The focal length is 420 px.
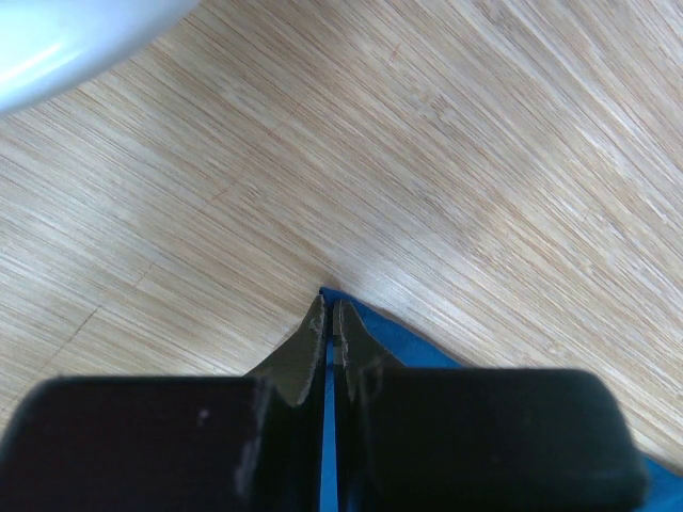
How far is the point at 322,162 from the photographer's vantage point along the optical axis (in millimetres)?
137

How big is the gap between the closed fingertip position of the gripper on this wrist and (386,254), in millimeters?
27

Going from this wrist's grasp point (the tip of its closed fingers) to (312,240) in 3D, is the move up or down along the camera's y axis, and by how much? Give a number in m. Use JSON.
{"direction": "up", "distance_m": 0.024}

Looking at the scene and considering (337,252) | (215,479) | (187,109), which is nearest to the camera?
(215,479)

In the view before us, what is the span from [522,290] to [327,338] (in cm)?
9.2

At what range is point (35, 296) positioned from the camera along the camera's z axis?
0.14 metres

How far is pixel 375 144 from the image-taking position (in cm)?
13.8

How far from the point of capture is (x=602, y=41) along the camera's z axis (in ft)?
0.46

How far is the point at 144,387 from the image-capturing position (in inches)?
1.32

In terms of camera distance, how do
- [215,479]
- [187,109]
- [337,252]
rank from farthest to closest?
[337,252] → [187,109] → [215,479]

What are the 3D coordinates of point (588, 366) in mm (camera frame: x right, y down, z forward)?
(108, 47, 182)

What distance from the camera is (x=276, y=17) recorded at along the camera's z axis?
12.2 cm

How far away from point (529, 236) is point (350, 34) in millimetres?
96

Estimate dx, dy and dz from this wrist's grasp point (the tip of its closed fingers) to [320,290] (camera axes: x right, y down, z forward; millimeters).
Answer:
(-4, -7, 1)

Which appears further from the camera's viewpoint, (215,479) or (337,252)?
(337,252)

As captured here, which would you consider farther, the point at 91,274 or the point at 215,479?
the point at 91,274

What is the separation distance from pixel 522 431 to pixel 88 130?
138 millimetres

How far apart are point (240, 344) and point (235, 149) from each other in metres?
0.07

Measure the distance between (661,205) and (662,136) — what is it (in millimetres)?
27

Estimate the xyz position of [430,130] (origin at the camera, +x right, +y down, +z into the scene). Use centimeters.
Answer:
(2.9, -4.2, 13.9)

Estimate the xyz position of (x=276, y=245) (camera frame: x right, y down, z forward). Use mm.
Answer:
(-22, -4, 143)

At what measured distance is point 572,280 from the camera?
166 mm

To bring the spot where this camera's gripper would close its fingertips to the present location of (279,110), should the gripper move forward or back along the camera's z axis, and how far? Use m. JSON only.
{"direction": "back", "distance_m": 0.020}

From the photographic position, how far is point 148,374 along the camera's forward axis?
0.15 metres

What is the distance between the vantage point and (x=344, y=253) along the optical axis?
14.8 cm
